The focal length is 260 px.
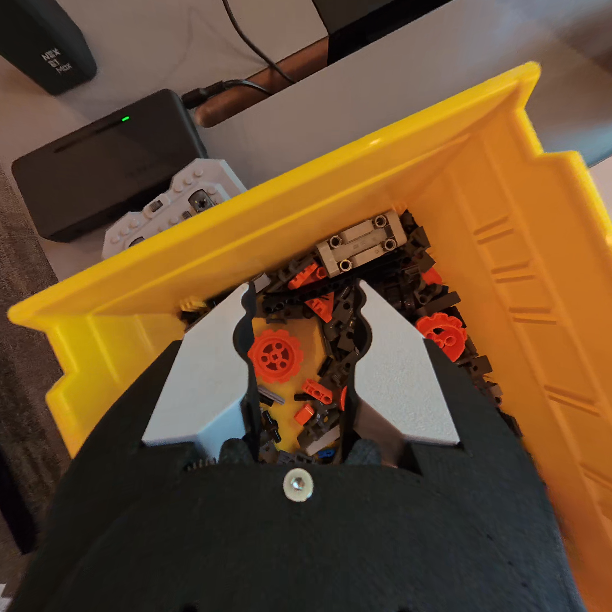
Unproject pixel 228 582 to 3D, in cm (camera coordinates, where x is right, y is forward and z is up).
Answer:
(-1.2, 3.9, -4.2)

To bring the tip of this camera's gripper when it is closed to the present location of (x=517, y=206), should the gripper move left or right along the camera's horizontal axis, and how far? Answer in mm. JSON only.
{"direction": "right", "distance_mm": 94}

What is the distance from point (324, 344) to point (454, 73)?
223mm

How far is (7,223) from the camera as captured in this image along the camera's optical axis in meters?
0.938

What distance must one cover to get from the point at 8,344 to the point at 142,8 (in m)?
1.279

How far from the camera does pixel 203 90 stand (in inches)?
7.13

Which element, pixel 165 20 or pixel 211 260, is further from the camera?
pixel 165 20

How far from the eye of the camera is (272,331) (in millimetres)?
183

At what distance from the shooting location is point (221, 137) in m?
0.197

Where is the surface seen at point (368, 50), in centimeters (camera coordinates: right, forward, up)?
(4.7, 19.2, 19.1)

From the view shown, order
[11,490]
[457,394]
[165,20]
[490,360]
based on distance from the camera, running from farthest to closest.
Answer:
[11,490], [165,20], [490,360], [457,394]

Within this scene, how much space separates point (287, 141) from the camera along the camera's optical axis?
7.69 inches

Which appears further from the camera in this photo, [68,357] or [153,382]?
[68,357]

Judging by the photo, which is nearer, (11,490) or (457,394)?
(457,394)

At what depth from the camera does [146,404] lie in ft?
0.230

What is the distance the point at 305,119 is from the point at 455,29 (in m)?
0.128

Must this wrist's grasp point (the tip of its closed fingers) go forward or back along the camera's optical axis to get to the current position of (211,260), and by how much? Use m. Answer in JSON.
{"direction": "back", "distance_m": 0.028}

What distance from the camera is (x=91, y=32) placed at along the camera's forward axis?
19.8 cm

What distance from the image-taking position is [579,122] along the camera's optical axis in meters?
0.188

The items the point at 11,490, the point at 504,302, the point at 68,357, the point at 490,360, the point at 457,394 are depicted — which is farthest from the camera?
the point at 11,490

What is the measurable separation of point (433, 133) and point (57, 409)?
0.587 feet

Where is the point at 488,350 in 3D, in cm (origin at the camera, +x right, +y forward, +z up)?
(12.1, 17.0, -2.9)

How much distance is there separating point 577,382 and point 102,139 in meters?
0.314

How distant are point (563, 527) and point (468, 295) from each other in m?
0.179

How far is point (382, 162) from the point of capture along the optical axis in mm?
106

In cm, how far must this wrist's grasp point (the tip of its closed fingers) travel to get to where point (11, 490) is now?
150.9

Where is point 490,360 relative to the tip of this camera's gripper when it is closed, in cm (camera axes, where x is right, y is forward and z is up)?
(12.5, 2.1, -5.1)
